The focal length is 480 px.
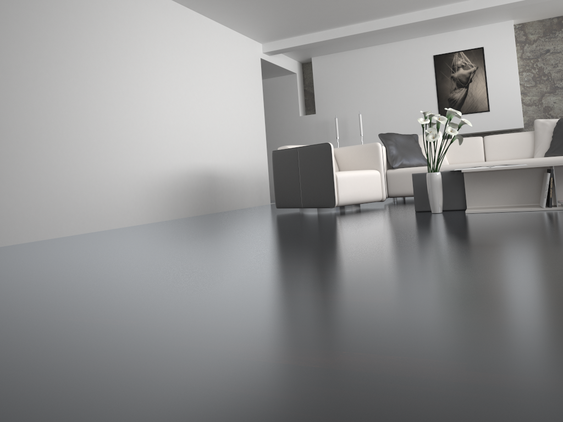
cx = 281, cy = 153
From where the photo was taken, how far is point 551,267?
1488 millimetres

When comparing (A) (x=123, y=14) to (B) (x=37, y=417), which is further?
(A) (x=123, y=14)

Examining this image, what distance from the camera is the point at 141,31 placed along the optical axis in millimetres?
5059

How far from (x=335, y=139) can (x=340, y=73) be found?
114cm

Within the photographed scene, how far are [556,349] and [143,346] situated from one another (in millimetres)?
779

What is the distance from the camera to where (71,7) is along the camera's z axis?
425cm

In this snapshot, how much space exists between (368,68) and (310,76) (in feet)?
3.96

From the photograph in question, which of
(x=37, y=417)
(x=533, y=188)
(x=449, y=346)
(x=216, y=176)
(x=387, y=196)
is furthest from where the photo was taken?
(x=216, y=176)

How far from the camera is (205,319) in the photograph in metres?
1.18

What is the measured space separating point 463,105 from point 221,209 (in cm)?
411

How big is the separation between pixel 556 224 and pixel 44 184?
3573 mm

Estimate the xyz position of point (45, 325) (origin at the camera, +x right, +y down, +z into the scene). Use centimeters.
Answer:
(-60, 44, 123)

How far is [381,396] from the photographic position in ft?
2.29

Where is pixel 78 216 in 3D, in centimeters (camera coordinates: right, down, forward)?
(-173, 54, 412)

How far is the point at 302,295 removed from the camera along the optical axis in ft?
4.44

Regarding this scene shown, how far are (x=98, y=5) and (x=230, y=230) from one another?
2591 millimetres

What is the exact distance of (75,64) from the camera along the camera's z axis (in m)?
4.24

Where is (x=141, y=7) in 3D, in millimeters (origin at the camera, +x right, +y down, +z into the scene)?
(-1476, -1530, 5086)

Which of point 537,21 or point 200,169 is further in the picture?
point 537,21

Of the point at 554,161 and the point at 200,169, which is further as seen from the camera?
the point at 200,169

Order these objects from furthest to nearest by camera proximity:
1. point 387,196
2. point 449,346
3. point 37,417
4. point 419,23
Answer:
point 419,23
point 387,196
point 449,346
point 37,417

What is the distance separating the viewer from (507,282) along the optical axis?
1338 millimetres

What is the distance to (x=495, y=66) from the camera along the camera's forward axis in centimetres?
735
